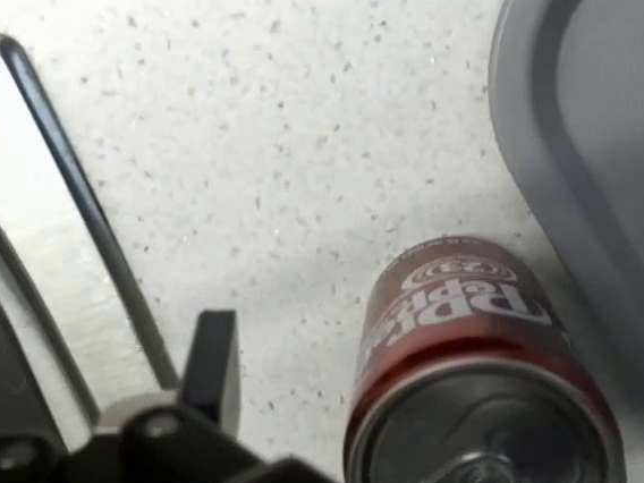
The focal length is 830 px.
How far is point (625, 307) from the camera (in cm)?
25.7
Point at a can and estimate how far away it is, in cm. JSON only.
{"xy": [482, 437], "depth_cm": 16.4}
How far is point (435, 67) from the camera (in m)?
0.248
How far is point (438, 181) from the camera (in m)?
0.256
